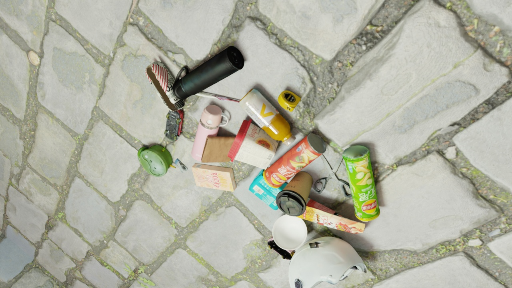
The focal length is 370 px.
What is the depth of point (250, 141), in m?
1.038
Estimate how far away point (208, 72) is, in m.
1.020
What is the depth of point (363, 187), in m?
0.985
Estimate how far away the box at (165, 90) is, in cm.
114.9
